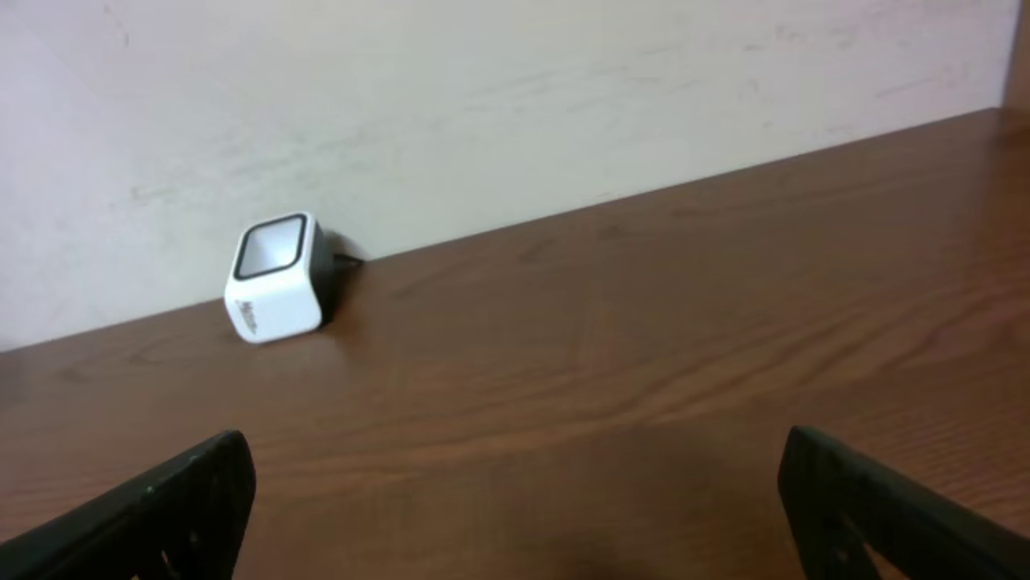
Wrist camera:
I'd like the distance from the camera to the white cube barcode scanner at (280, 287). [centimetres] around 47.9 centimetres
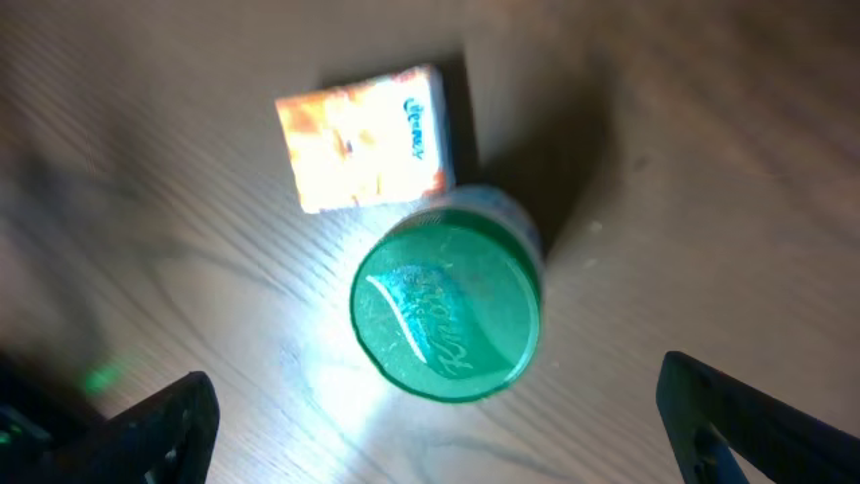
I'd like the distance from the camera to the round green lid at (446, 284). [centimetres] around 14.3 centimetres
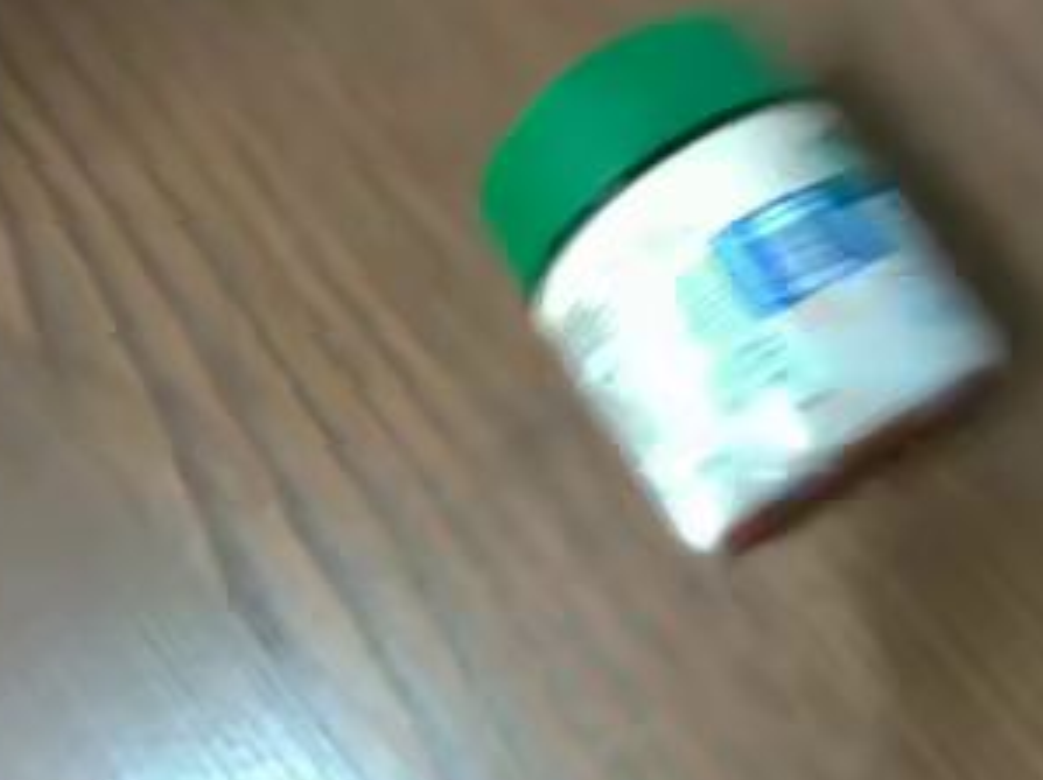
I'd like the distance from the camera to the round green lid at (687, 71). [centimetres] around 19.9 centimetres
